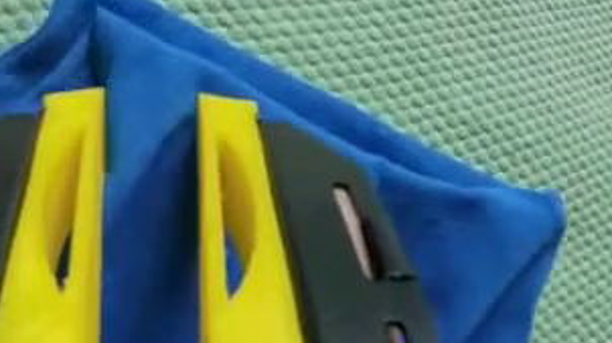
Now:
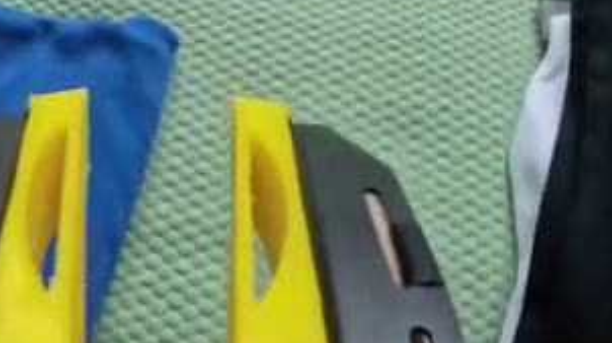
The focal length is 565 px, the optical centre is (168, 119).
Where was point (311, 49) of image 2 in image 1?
[610, 198]
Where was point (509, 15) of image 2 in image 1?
out of view
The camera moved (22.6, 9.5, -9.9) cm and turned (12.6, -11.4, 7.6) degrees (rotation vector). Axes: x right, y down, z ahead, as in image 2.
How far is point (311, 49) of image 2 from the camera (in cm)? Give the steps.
Match in image 1: (610, 198)
Lens distortion: too large to triangulate
Estimated depth ≈ 29.2 cm
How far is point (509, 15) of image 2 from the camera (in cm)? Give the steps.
Match in image 1: out of view, so can't triangulate
Estimated depth ≈ 28.9 cm
